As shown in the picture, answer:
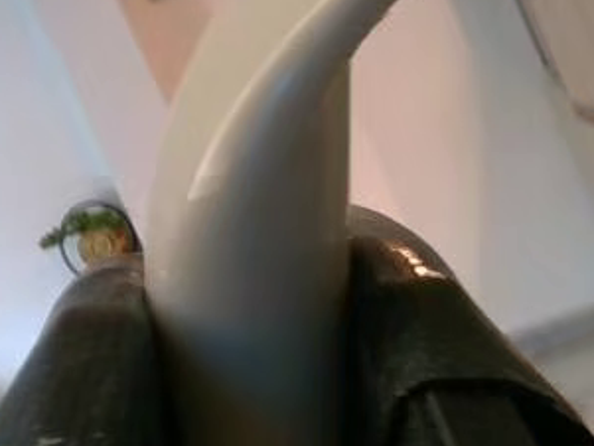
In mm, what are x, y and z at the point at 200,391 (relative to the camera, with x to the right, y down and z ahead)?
(-9, 16, 76)

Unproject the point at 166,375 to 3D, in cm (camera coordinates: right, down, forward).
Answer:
(-1.3, 1.5, 7.6)

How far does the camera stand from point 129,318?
0.075 meters

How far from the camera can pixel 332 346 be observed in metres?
0.077

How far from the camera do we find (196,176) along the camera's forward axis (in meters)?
0.071

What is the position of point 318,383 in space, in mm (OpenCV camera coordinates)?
(2, 16, 78)

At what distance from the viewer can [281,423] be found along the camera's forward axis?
0.258 feet

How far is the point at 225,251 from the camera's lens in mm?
70

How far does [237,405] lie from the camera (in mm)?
77

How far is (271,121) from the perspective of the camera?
0.066 metres

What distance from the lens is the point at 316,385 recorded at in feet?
0.257

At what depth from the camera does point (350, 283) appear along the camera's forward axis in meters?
0.076
